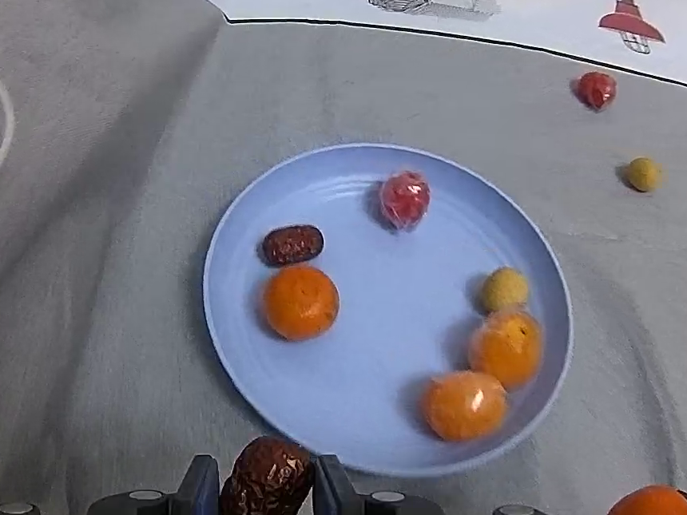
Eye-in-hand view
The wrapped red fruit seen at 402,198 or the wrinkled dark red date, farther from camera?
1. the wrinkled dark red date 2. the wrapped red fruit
2
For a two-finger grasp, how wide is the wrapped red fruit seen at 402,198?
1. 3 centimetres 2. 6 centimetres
1
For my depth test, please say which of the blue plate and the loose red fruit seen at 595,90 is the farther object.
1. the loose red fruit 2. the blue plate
1
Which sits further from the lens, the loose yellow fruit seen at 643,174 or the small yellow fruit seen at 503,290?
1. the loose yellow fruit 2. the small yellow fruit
1
